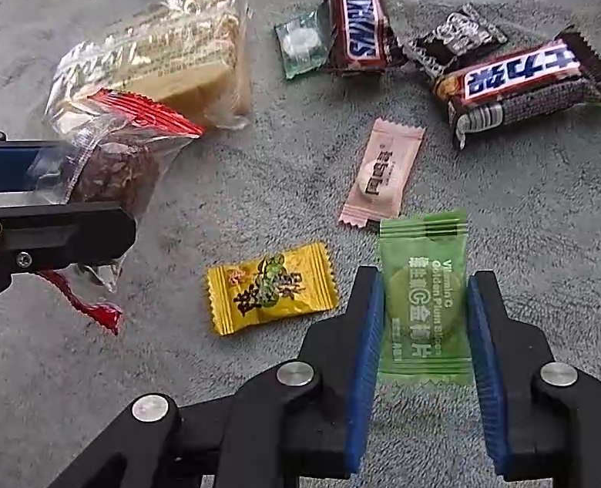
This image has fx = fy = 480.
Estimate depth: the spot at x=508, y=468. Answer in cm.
6 cm
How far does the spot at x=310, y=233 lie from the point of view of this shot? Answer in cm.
19 cm
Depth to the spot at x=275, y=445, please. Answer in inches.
3 in
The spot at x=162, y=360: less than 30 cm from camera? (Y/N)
Y
